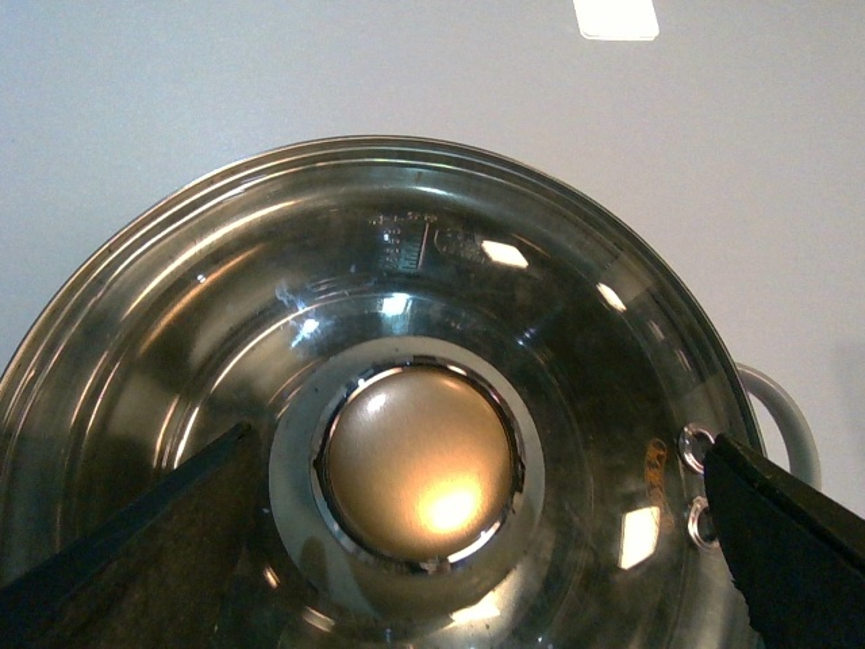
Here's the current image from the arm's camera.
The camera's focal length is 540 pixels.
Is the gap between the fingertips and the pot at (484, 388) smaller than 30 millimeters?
Yes
